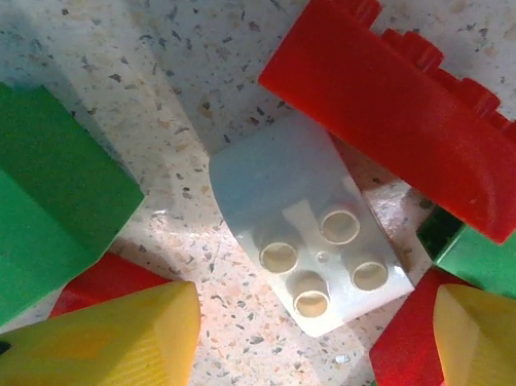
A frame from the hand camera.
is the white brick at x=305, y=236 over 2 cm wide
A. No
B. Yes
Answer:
B.
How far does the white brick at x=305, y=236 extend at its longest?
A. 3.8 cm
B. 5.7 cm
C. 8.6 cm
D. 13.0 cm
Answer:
B.
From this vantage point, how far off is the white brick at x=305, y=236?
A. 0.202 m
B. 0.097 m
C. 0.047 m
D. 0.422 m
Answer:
B.
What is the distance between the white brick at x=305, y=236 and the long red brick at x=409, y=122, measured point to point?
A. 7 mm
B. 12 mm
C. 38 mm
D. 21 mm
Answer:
C.
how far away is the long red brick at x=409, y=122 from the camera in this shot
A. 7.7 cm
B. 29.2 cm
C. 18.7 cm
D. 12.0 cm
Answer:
A.
